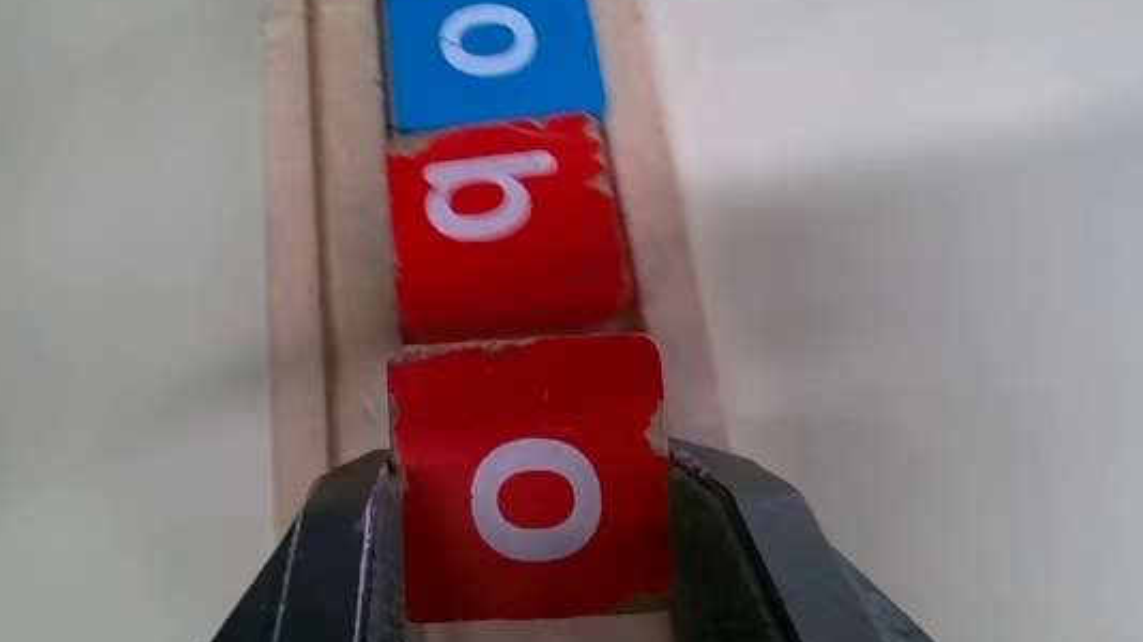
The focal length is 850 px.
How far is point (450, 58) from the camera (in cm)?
12.9
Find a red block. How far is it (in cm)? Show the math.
Pixel: (531, 444)
Edges: (522, 340), (543, 617)
Apparent size = sqrt((543 - 522)**2 + (617 - 340)**2) = 278 px
Physical size ~ 3.1 cm
Depth = focal length * physical size / apparent size = 850 * 3.1 / 278 = 9.5 cm
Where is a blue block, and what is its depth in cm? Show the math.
Pixel: (489, 37)
Edges: (387, 50), (594, 33)
Apparent size = sqrt((594 - 387)**2 + (50 - 33)**2) = 208 px
Physical size ~ 3.2 cm
Depth = focal length * physical size / apparent size = 850 * 3.2 / 208 = 13.1 cm
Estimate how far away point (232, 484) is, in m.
0.12
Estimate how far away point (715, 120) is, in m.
0.13
